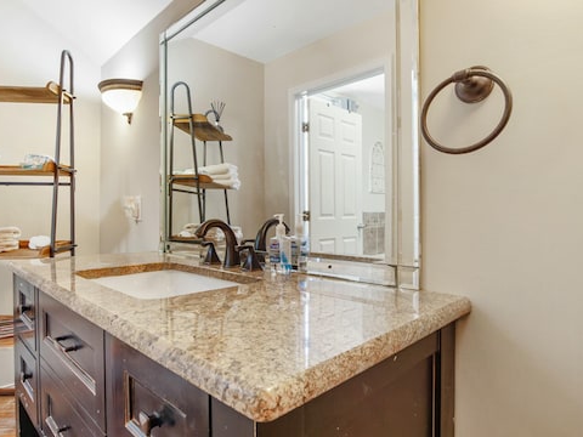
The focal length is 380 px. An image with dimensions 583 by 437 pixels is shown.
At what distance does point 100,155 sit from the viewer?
2445 millimetres

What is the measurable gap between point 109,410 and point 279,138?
89 cm

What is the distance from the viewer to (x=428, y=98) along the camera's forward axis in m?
0.82

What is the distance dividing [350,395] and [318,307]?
216 millimetres

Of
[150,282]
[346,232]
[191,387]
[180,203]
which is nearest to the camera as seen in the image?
[191,387]

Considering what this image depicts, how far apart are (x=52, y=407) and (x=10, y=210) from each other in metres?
1.51

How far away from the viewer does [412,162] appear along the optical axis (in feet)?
2.94

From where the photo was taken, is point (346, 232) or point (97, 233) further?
point (97, 233)

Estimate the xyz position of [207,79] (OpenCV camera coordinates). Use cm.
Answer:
(-36, -59, 157)

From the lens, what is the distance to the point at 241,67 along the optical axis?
1.41m

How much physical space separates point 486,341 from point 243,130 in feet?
3.34

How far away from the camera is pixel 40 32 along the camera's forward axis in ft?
7.02

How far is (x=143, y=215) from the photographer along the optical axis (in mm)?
2019

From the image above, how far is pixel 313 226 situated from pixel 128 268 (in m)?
0.69

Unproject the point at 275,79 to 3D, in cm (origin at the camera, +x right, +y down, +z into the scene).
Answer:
(-6, -47, 126)

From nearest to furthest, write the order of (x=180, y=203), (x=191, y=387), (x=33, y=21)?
(x=191, y=387), (x=180, y=203), (x=33, y=21)

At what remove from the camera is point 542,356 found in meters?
0.73

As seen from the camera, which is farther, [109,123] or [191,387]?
[109,123]

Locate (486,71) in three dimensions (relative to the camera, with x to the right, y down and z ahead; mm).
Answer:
(388, -295, 766)

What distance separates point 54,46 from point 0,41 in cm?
27

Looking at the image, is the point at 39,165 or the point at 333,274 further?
the point at 39,165

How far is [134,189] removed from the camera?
2.09 metres

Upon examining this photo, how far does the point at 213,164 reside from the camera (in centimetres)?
154
